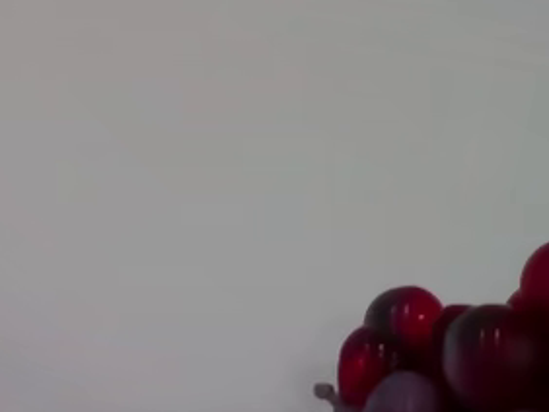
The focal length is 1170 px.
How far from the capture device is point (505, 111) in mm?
409

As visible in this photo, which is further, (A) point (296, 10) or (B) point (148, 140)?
(A) point (296, 10)

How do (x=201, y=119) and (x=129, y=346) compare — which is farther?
(x=201, y=119)

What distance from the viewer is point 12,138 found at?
0.381 meters

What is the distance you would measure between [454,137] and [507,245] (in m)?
0.060

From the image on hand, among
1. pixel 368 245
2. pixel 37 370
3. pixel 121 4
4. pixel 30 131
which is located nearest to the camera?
pixel 37 370

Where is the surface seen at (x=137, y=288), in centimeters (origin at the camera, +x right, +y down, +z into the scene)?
(-3.7, 2.3, 32.4)

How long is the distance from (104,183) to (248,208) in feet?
0.149

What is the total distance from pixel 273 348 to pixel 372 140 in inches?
4.24

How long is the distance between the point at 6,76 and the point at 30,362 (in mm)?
145

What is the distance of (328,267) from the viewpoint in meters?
0.335

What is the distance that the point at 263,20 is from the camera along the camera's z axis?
45.6cm

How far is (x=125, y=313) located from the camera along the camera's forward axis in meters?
0.315

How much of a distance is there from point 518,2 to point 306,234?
0.183 meters

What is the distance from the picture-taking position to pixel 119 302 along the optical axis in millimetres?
319

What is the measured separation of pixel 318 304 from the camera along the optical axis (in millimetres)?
321

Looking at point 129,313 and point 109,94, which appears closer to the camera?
point 129,313

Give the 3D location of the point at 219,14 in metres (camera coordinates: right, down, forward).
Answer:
(-0.022, -0.075, 0.459)

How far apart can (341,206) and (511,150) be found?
2.68 inches

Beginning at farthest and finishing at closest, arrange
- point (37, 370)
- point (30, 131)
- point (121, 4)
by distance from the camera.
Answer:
point (121, 4), point (30, 131), point (37, 370)

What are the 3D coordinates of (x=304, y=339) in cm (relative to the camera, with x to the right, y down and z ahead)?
(0.8, 3.5, 31.0)

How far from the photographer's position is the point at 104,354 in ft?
0.992

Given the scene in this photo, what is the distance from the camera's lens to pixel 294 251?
34.0 centimetres
